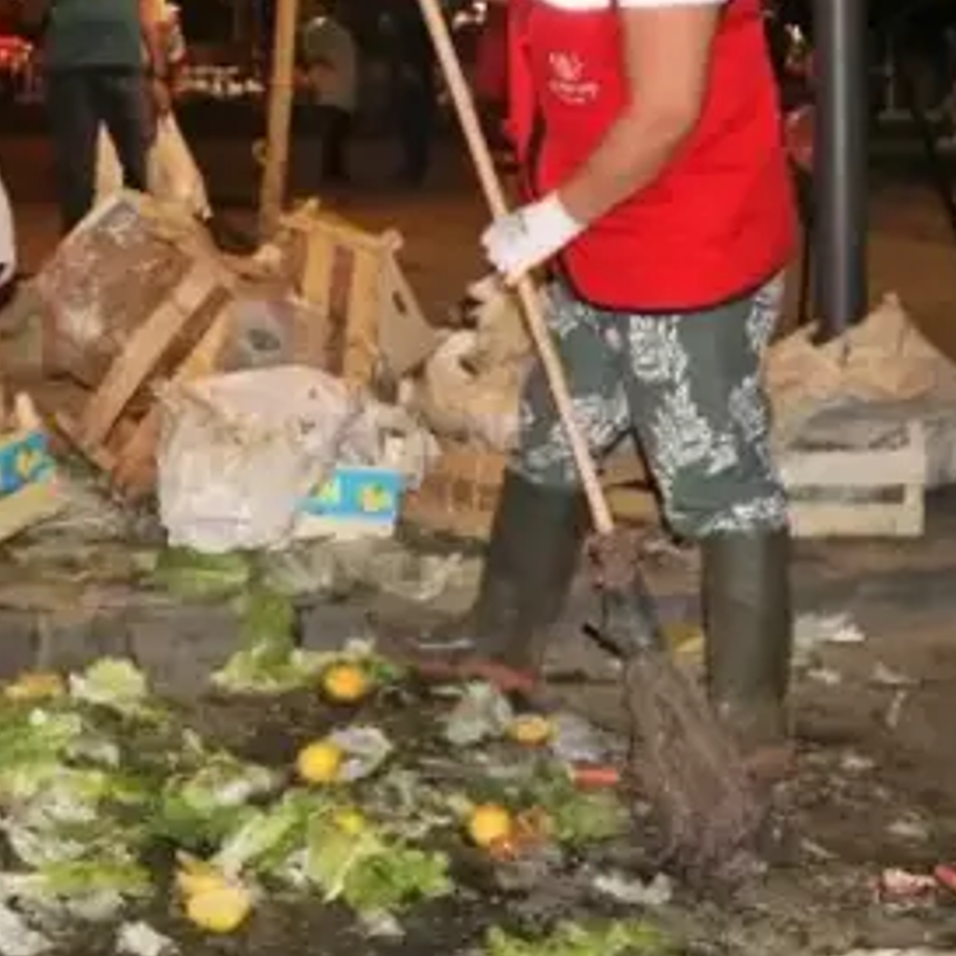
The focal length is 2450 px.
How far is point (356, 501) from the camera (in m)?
6.359
